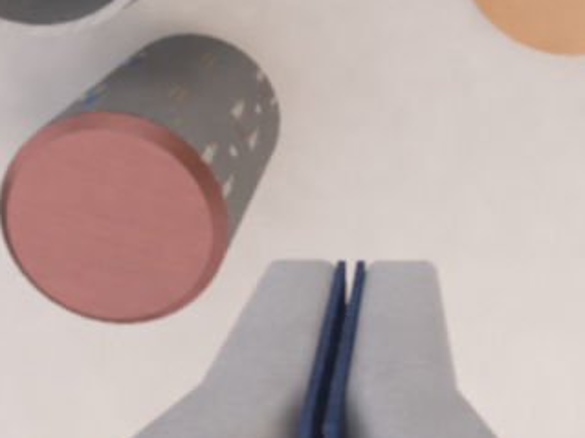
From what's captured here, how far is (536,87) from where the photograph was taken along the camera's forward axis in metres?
0.404

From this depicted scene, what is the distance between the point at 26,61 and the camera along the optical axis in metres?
0.426

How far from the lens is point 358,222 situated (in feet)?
1.422

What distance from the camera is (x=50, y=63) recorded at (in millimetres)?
425

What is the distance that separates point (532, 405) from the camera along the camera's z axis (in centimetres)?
45.5

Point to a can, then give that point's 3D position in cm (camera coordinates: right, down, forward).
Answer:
[142, 180], at (-4.1, -1.1, 30.6)
